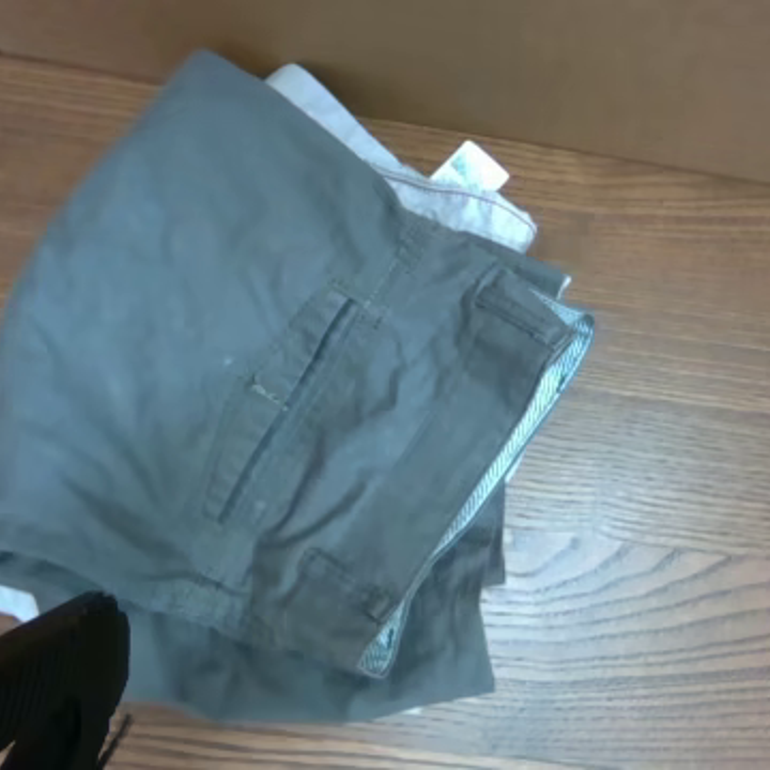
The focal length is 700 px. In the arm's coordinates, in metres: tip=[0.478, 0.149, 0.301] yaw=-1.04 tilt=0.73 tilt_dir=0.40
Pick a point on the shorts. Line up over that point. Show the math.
Shorts: at (247, 386)
Going straight down, the gripper lands at: (395, 593)
Error right in the picture: about -0.074 m
Error up in the picture: about 0.096 m
Picture right, in the arm's axes = (cos(yaw), sin(yaw)) = (cos(-1.04), sin(-1.04)) = (0.506, -0.862)
Picture up, in the arm's axes = (-sin(yaw), cos(yaw)) = (0.862, 0.506)
Move = error right * picture right + error up * picture up = -0.074 * (0.506, -0.862) + 0.096 * (0.862, 0.506) = (0.045, 0.112) m
Goal = tip + move = (0.478, 0.149) + (0.045, 0.112) = (0.523, 0.261) m
Length of the move = sqrt(0.045^2 + 0.112^2) = 0.121 m
Lined up to begin with (within 0.02 m)? 0.121 >= 0.02, so no
